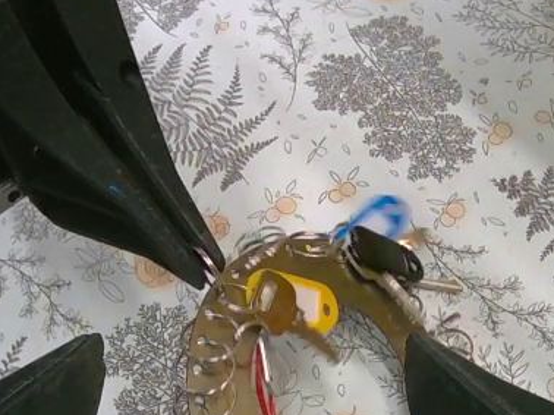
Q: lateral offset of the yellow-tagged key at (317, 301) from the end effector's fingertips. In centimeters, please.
Right: 3.1 cm.

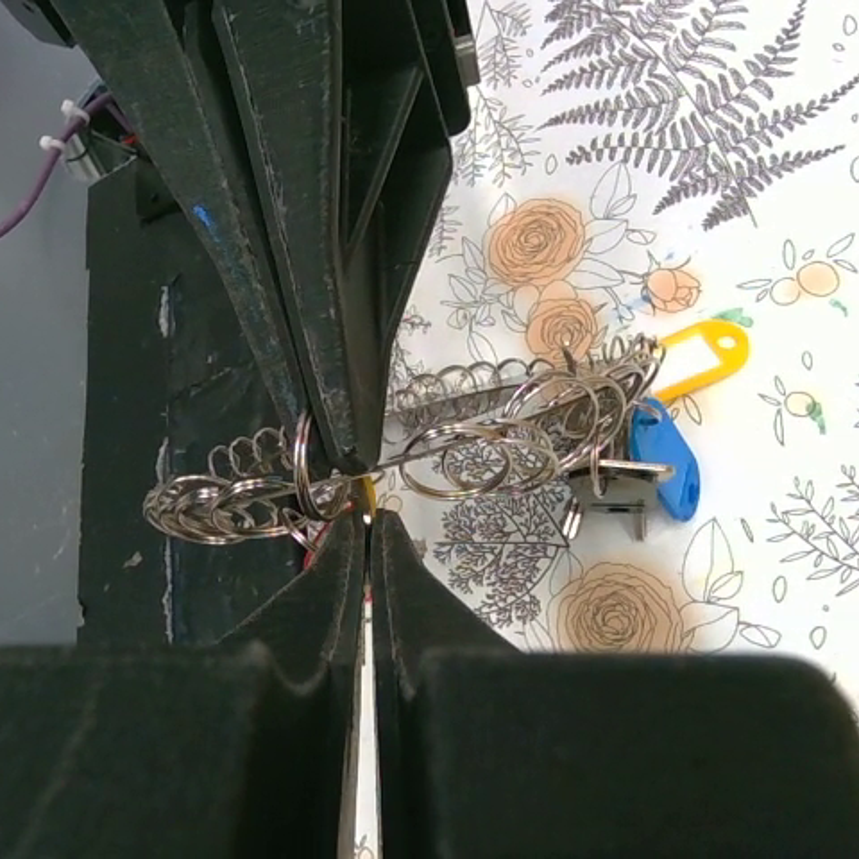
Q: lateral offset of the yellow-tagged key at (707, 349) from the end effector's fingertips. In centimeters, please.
Right: 11.1 cm.

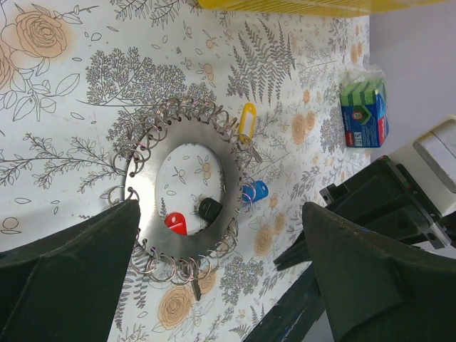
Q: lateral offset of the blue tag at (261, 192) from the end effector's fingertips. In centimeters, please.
Right: 4.7 cm.

